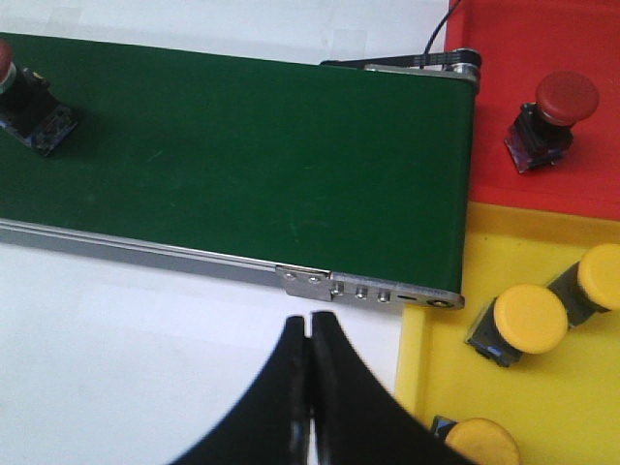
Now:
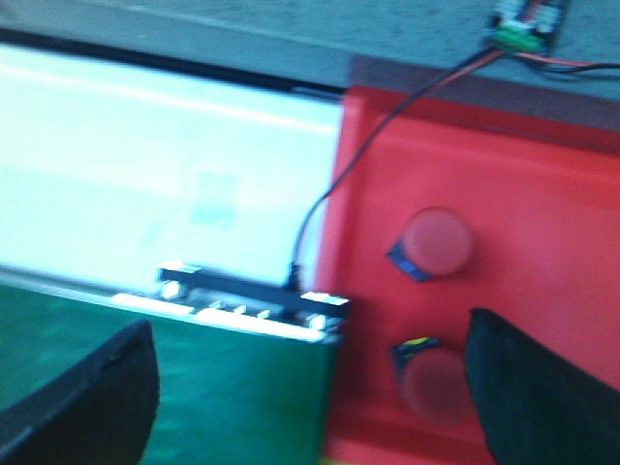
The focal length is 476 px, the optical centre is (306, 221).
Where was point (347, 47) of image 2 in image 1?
out of view
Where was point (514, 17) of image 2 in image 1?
out of view
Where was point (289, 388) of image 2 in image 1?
[446, 109]
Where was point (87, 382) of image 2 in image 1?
on the gripper
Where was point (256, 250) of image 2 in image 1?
hidden
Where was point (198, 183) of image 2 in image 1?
[335, 37]
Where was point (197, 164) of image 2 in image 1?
[333, 25]
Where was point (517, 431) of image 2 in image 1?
on the gripper
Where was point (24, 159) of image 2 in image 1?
[199, 30]
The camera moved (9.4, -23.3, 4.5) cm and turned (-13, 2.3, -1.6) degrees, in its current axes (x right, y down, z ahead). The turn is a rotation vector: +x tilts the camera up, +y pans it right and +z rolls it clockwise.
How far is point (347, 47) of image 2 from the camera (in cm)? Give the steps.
In image 1: out of view, so can't triangulate
Estimated depth ≈ 25.9 cm
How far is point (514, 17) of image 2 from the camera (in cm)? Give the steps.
In image 1: out of view, so can't triangulate
Estimated depth ≈ 24.6 cm
